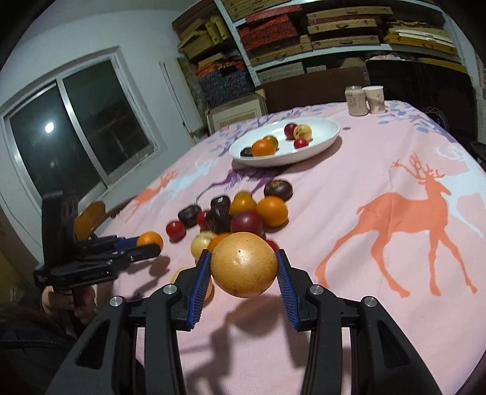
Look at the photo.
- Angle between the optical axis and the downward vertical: 60 deg
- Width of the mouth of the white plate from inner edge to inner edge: 246 mm
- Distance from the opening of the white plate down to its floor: 30 mm
